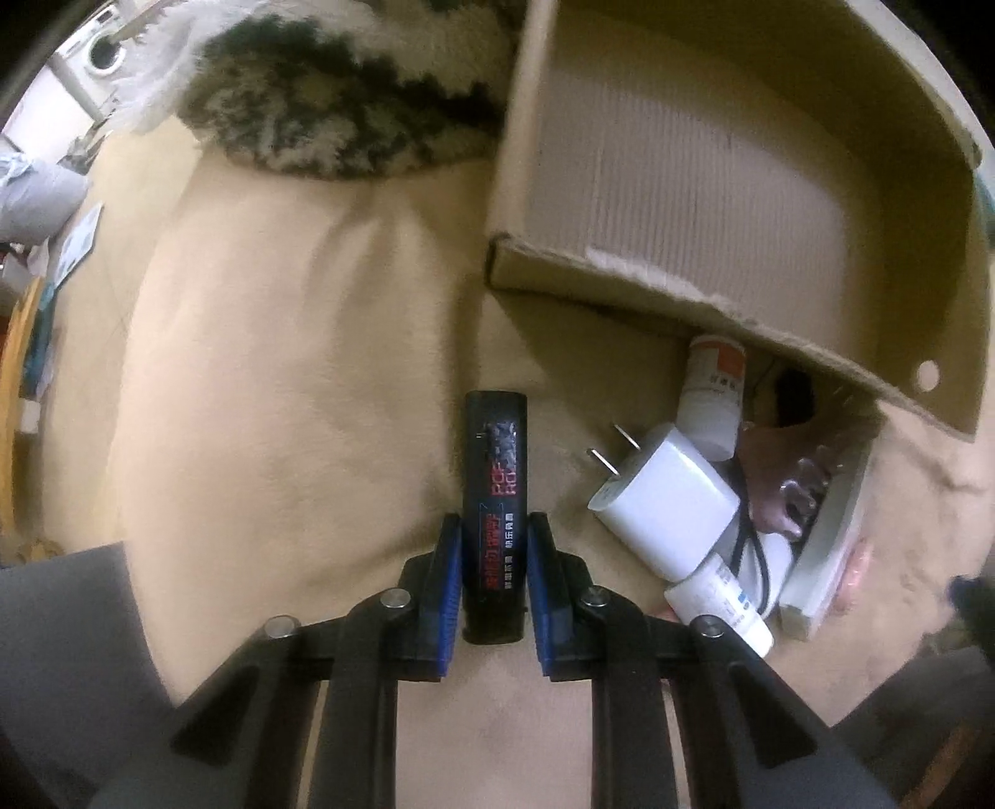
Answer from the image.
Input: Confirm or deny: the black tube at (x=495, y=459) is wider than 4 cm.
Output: no
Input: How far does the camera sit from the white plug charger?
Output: 10.1 cm
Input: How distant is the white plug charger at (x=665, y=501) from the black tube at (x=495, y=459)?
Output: 5.0 cm
